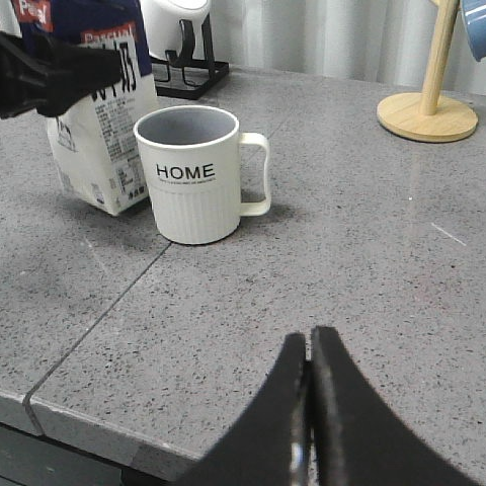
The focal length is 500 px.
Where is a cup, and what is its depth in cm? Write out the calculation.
Position in the image: (178, 137)
Opposite edges: (193, 105), (225, 236)
Size in the image = sqrt((225 - 193)**2 + (236 - 105)**2) = 135 px
True size ~ 11.6 cm
Distance = focal length * true size / size in the image = 500 * 11.6 / 135 = 43.0 cm
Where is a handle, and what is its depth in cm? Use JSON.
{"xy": [259, 208], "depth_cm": 45.5}
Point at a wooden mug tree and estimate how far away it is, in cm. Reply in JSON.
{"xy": [423, 116], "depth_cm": 63.1}
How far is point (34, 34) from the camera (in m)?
0.34
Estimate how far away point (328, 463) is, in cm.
7.8
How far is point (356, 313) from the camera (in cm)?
37.1
